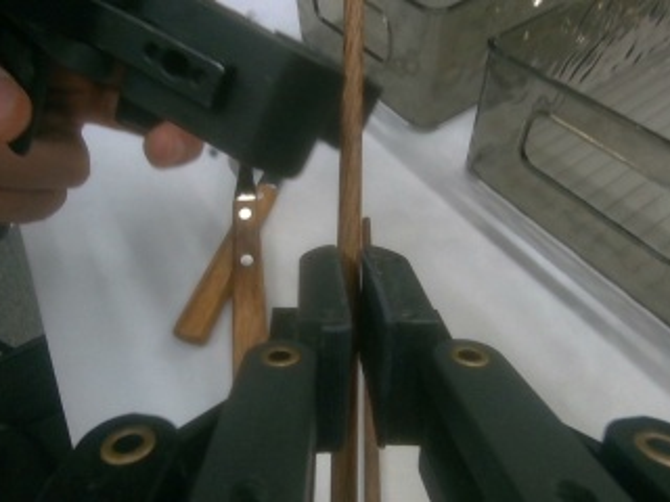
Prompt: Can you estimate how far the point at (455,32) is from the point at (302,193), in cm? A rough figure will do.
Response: Approximately 12 cm

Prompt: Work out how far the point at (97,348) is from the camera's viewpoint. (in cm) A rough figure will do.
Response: Approximately 21 cm

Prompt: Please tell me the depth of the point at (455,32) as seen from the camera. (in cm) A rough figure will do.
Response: Approximately 24 cm

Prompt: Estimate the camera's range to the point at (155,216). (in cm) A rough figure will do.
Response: Approximately 26 cm

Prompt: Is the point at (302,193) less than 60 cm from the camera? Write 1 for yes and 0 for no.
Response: 1

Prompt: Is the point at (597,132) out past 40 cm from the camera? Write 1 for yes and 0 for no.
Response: 0

